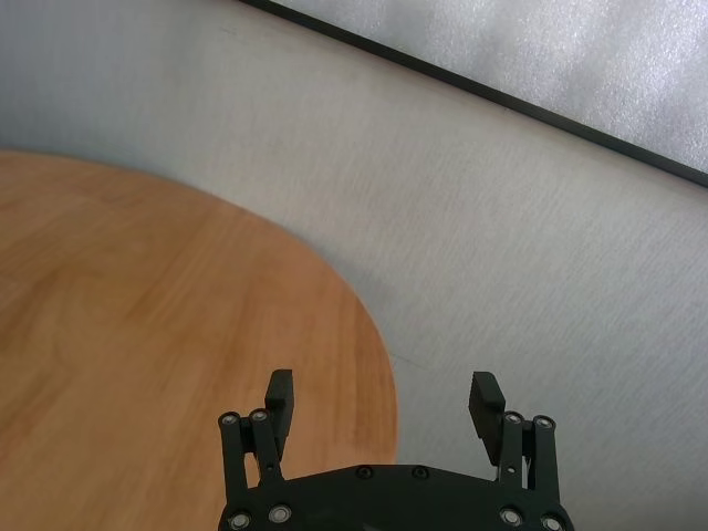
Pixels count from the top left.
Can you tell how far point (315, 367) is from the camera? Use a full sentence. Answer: The camera is separated from point (315, 367) by 374 mm.
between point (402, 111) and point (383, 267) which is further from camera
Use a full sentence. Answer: Of point (402, 111) and point (383, 267), the one sitting further away is point (383, 267).
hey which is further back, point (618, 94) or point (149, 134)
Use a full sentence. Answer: Given point (618, 94) and point (149, 134), the farther one from the lens is point (149, 134).
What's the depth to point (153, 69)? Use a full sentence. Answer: Point (153, 69) has a depth from the camera of 552 mm.
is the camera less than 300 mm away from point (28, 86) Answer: No.
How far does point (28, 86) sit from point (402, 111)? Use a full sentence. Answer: A string stretched from point (402, 111) to point (28, 86) would measure 533 mm.
